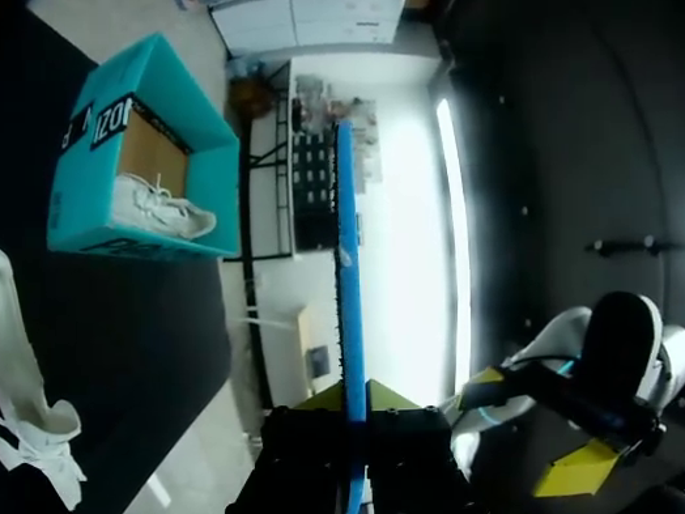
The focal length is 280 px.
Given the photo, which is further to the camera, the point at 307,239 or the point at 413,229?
the point at 413,229

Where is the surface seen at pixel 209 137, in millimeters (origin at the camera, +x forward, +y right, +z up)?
(555, -314, 283)

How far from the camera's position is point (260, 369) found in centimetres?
311.1

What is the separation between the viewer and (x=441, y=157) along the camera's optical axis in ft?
10.56

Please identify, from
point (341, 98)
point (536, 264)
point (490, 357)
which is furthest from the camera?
point (341, 98)

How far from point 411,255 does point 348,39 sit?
2677 mm

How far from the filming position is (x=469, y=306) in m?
2.56

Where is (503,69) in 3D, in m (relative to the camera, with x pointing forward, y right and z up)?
(2.363, 1.891, 2.349)

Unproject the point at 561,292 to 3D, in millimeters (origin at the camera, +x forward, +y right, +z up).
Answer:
(2087, 2158, -310)

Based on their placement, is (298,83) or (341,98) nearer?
(298,83)

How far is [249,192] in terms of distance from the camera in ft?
10.20

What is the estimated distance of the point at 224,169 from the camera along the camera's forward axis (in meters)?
0.60

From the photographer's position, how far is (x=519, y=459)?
2.35m

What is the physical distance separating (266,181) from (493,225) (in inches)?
106.24

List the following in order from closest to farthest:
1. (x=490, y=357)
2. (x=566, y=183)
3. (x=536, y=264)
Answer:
(x=566, y=183)
(x=536, y=264)
(x=490, y=357)

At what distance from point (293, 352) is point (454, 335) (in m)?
1.97

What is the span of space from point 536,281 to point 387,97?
2.95 m

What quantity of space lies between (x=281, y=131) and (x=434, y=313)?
113.50 inches

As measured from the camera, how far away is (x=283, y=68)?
8.901 feet

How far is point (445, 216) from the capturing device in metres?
3.16

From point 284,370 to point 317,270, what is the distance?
131.6 centimetres

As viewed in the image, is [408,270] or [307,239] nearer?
[307,239]

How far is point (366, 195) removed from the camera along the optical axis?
312.2 cm
